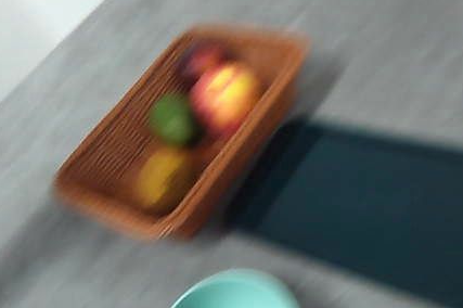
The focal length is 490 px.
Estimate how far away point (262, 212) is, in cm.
49.9
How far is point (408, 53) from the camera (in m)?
0.560
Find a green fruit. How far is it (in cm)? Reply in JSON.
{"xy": [170, 118], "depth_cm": 53.6}
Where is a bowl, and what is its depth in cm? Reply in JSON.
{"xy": [233, 298], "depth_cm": 42.3}
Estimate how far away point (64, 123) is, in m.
0.708
